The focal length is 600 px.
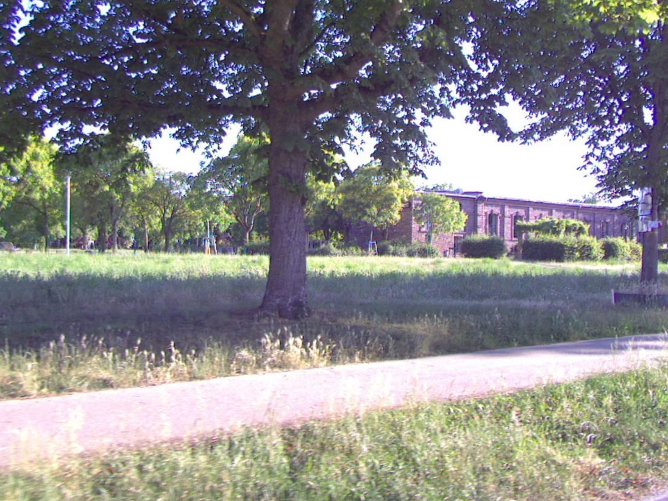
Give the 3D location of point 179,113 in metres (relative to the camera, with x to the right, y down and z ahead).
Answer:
(-3.07, -2.60, 11.62)

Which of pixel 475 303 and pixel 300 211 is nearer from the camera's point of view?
pixel 300 211

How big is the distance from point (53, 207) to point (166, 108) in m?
37.4

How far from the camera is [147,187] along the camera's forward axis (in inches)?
1847

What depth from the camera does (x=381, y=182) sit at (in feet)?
179

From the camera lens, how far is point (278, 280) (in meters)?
8.69

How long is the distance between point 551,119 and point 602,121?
2.14 metres

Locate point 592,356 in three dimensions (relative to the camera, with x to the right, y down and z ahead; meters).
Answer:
(2.75, 1.09, 6.73)

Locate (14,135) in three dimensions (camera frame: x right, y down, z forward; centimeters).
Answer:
(-548, -189, 980)

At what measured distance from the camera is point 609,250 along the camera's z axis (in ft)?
183

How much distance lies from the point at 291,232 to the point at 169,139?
4.82 metres

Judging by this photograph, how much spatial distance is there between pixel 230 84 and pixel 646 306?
9.15 metres

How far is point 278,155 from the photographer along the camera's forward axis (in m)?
8.65

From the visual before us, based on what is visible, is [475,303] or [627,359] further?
[475,303]

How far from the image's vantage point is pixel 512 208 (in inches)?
2790

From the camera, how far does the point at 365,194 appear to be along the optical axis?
55495mm

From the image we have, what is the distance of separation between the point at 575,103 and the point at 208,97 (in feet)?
30.8

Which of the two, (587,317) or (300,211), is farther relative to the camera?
(587,317)

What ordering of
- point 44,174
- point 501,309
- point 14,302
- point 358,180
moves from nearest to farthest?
point 14,302
point 501,309
point 44,174
point 358,180

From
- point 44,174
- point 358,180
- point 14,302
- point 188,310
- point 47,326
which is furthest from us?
point 358,180

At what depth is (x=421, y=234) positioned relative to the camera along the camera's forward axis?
5328cm

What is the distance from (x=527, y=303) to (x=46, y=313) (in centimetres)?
838

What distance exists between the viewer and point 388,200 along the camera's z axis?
55877 mm
